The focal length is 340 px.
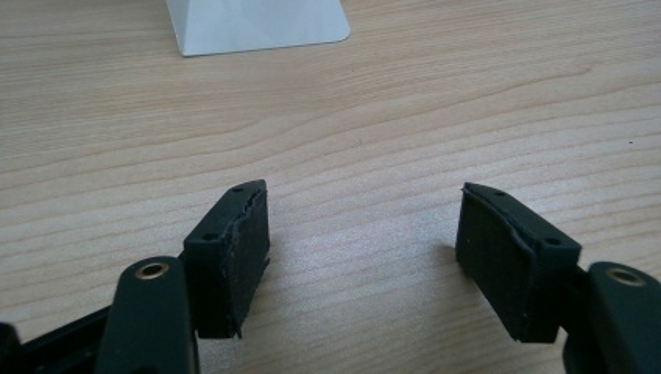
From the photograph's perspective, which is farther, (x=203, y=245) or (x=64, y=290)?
(x=64, y=290)

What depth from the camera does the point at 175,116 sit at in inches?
5.52

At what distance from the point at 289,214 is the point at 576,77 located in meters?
0.149

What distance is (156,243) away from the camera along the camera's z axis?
108mm

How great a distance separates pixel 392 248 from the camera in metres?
0.108

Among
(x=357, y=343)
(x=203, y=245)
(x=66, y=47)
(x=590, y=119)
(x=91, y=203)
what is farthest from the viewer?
(x=66, y=47)

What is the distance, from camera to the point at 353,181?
0.122m

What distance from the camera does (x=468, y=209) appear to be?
8.7 centimetres

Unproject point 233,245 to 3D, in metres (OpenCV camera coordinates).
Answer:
(-0.020, 0.012, 0.068)

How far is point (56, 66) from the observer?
0.158 m

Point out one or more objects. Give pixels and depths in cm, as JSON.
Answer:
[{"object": "rack", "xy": [258, 24], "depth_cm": 17.5}]

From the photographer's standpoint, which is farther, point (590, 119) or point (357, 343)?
point (590, 119)

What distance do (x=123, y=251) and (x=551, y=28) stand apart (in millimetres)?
224

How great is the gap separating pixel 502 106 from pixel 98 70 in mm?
184

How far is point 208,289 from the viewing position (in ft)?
0.217

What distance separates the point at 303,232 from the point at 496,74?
12.0cm

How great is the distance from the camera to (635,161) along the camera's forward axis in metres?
0.128

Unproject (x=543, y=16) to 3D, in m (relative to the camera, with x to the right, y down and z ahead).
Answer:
(0.118, -0.095, 0.187)
